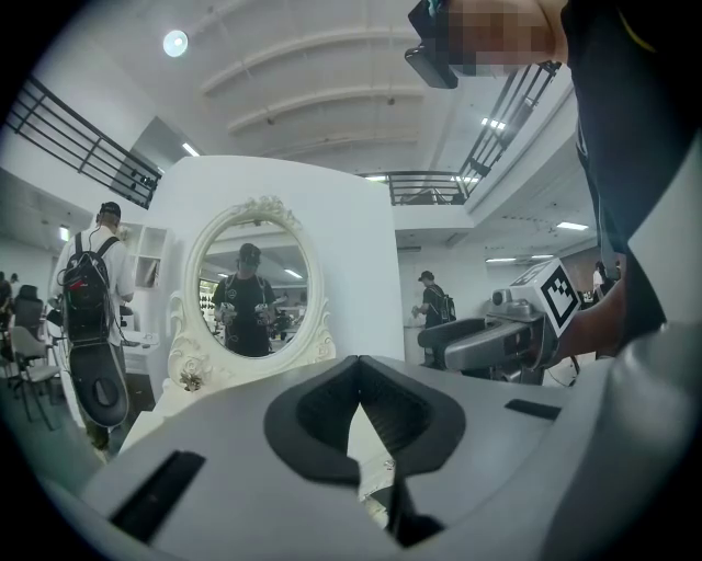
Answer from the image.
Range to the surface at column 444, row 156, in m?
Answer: 3.455 meters.
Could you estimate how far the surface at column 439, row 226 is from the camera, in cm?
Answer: 275.5 centimeters.
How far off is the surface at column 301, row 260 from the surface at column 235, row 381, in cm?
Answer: 58.3 centimeters.
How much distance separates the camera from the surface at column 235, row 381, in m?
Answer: 0.463 meters.
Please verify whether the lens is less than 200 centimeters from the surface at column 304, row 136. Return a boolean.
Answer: False
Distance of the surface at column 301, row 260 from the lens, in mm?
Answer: 780 millimeters.
